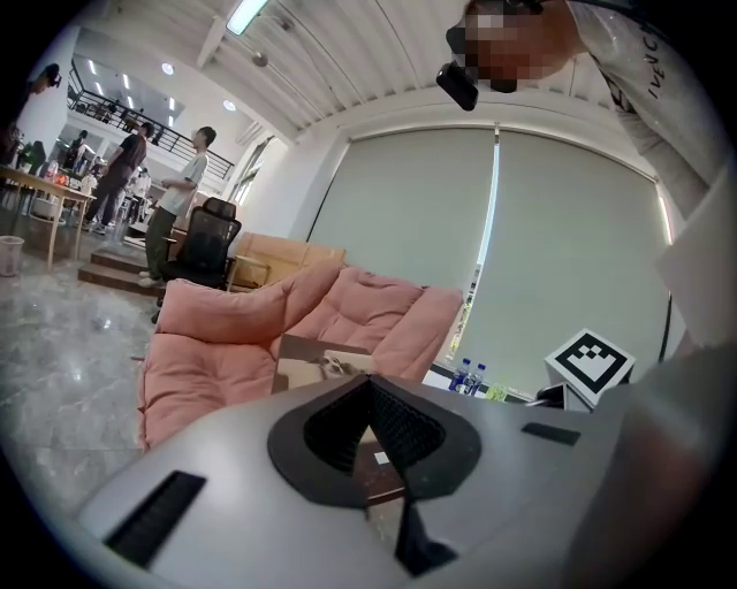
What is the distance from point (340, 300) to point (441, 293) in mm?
352

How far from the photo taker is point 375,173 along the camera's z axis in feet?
4.972

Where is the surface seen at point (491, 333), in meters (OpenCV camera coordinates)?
(0.724, 0.239, 0.871)

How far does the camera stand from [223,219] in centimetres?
130.9

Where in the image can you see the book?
[308, 359]

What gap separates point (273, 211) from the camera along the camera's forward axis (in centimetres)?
193.6

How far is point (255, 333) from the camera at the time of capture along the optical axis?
0.493 meters

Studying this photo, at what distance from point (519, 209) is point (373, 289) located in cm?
116.4

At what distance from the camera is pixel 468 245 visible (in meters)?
1.028

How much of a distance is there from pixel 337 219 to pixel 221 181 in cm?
478.1

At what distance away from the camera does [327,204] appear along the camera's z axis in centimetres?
177.2

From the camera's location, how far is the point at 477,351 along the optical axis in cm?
89.0

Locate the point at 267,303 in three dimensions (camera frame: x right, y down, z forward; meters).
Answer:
(-0.337, 0.038, 0.546)

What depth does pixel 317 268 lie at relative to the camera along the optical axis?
2.307 feet

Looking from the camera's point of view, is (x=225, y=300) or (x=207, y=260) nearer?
(x=225, y=300)

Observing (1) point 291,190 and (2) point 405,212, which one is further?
(1) point 291,190

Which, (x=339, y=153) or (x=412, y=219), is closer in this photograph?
(x=412, y=219)

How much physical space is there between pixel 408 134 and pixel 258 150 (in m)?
4.416
